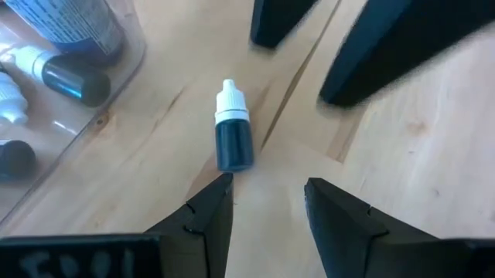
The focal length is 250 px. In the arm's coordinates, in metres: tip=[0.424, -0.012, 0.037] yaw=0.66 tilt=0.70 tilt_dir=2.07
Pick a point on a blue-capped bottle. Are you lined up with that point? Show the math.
Blue-capped bottle: at (69, 15)
Going straight down, the gripper lands at: (260, 194)
Error right in the picture ≈ -0.098 m
Error up in the picture ≈ 0.077 m
Picture right, in the arm's axes = (cos(yaw), sin(yaw)) = (cos(0.66), sin(0.66)) = (0.790, 0.613)
Picture up, in the arm's axes = (-sin(yaw), cos(yaw)) = (-0.613, 0.790)
Move = error right × picture right + error up × picture up = -0.098 × (0.790, 0.613) + 0.077 × (-0.613, 0.790) = (-0.125, 0.001) m
New position = tip + move = (0.424, -0.012) + (-0.125, 0.001) = (0.299, -0.011) m
Distance to move = √((-0.125)² + 0.001²) = 0.125 m
Lined up (within 0.02 m)? 0.125 ≥ 0.02, so no
